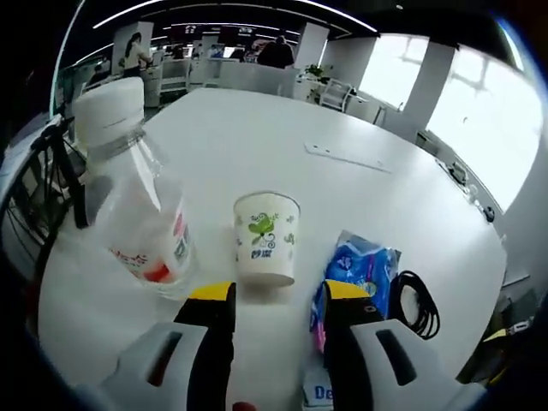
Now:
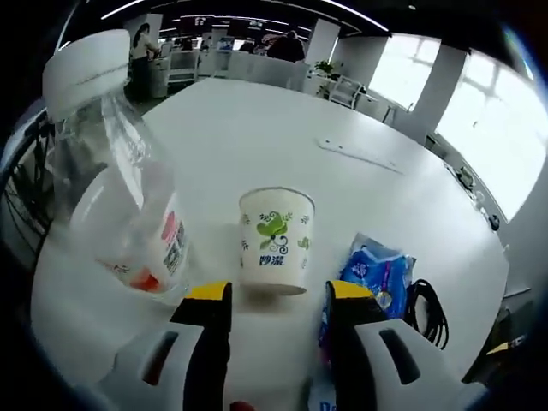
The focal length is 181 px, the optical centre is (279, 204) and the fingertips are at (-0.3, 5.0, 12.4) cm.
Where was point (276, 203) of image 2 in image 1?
[265, 205]
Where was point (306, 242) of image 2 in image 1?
[291, 238]
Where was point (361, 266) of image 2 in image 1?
[346, 259]
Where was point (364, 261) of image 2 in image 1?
[348, 255]
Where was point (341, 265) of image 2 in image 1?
[327, 258]
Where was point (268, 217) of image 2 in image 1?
[258, 217]
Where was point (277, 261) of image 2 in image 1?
[266, 254]
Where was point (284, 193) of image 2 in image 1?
[271, 197]
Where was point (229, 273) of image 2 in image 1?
[226, 266]
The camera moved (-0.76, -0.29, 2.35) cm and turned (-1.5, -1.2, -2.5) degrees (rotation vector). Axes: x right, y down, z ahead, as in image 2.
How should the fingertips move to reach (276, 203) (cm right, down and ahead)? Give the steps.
In image 1: (265, 205)
Lens distortion: small
Corrected for the turn = (265, 205) rotated by (1.5, 1.2, 2.5) degrees = (269, 200)
Disparity in x = 269 - 276 = -7 px, too small to triangulate
Depth by eye: about 14.3 cm
Right of the camera = (x - centre x) * depth / focal length = (276 - 279) * 14.3 / 181 = -0.2 cm
Down from the camera = (y - centre y) * depth / focal length = (203 - 204) * 14.3 / 181 = -0.1 cm
From the fingertips = (right, down, depth) - fingertips = (-0.2, -0.1, 14.3) - (-0.3, 5.0, 12.4) = (0.1, -5.1, 1.9) cm
Between the fingers? no
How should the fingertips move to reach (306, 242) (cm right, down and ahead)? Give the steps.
In image 1: (291, 238)
Lens distortion: small
Corrected for the turn = (291, 238) rotated by (1.5, 1.2, 2.5) degrees = (293, 234)
Disparity in x = 293 - 306 = -13 px
Pixels from centre = 293 - 279 = 14 px
Depth = (focal length * move right - pixels from centre * move ahead) / disparity = (181 * (-0.76) - 14 * 2.35) / (-13) = (-137.56 - 32.9) / (-13) = -170.46 / (-13) = 13.1 cm
Right of the camera = (x - centre x) * depth / focal length = (306 - 279) * 13.1 / 181 = 2.0 cm
Down from the camera = (y - centre y) * depth / focal length = (242 - 204) * 13.1 / 181 = 2.8 cm
From the fingertips = (right, down, depth) - fingertips = (2.0, 2.8, 13.1) - (-0.3, 5.0, 12.4) = (2.3, -2.2, 0.7) cm
Between the fingers? no
